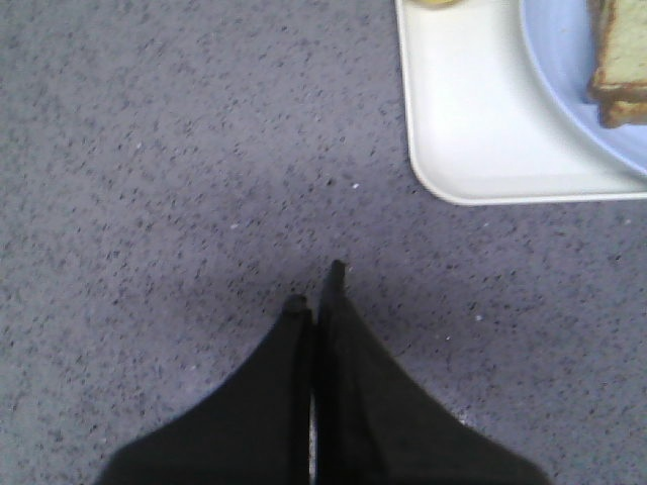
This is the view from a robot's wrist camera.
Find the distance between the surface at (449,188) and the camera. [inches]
11.6 in.

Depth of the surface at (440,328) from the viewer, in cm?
Maybe 28.3 cm.

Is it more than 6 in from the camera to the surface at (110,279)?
Yes

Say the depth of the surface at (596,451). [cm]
Approximately 26.7 cm.

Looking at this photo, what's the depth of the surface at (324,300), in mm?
Looks like 129 mm.

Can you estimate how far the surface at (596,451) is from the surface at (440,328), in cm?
About 10.2 cm.

